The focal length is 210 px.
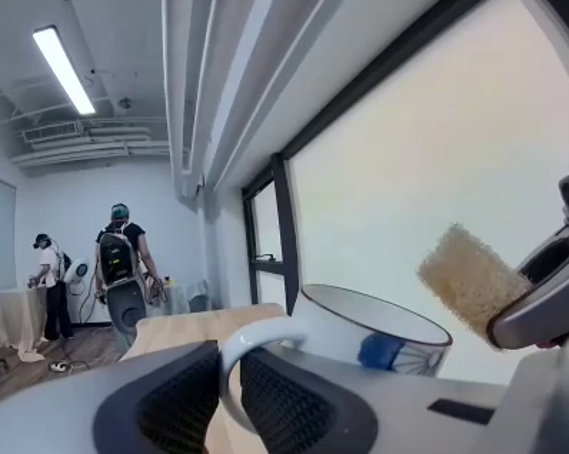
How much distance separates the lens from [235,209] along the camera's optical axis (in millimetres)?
2517

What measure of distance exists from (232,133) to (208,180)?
4.024 feet

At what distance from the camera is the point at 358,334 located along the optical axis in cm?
8.6

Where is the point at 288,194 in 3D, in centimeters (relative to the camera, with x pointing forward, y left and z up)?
(167.5, -3.1, 24.5)

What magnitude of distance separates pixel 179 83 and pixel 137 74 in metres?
1.758

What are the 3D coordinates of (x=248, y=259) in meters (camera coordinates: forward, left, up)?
(2.484, 0.416, -0.377)

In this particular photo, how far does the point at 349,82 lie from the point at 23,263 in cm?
437.7

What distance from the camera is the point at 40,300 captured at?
1569mm

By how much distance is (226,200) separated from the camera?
2.495m

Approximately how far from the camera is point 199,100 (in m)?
1.187

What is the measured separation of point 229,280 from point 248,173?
3.971ft

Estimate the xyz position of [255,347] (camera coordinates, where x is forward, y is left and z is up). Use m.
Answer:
(0.091, 0.011, -0.056)

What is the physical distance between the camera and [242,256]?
2.461 metres

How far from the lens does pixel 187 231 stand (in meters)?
3.042

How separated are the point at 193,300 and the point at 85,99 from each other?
2.663 meters

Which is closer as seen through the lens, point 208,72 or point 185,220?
point 208,72

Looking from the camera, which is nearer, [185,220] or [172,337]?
[172,337]

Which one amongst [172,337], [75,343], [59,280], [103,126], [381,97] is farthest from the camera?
[103,126]

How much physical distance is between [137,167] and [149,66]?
63.14 inches

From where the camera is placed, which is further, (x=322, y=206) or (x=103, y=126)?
(x=103, y=126)

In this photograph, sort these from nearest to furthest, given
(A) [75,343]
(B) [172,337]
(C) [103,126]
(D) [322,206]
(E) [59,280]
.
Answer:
(B) [172,337], (D) [322,206], (A) [75,343], (E) [59,280], (C) [103,126]

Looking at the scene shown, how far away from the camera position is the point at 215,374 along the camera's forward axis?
0.085m

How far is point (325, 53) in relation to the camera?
2.519 feet
